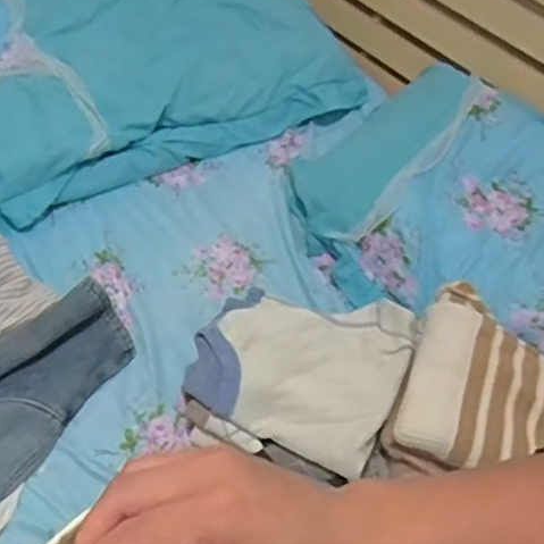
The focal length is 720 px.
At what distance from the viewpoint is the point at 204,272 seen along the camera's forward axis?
43.66 inches

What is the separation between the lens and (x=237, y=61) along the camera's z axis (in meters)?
1.278

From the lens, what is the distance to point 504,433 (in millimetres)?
805

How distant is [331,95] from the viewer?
1.297 metres

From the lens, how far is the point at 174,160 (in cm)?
122.1

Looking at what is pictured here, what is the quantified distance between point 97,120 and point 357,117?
461 mm

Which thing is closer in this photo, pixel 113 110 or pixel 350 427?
pixel 350 427

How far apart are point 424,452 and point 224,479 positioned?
594 mm

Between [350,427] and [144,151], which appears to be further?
[144,151]

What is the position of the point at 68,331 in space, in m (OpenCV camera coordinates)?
(-0.272, 0.079, 0.952)

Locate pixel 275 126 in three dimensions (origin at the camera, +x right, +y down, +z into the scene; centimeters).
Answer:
(0.5, -25.5, 127.8)

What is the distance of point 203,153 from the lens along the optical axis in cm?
123.5

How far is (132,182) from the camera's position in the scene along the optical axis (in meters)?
1.195

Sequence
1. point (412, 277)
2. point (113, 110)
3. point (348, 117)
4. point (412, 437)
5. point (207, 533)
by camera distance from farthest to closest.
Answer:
1. point (348, 117)
2. point (113, 110)
3. point (412, 277)
4. point (412, 437)
5. point (207, 533)

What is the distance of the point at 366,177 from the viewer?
3.826 ft

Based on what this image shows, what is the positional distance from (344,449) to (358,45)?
0.861 meters

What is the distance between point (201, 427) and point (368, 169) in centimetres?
51.8

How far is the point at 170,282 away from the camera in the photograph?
1.095m

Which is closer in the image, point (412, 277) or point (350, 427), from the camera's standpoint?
point (350, 427)

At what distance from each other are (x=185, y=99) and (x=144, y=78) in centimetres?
7.7

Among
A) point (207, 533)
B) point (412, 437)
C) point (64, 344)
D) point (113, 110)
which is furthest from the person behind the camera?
point (113, 110)

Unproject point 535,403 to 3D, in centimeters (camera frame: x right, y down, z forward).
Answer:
(29.6, 14.9, 83.6)

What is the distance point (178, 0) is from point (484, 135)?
0.596 m
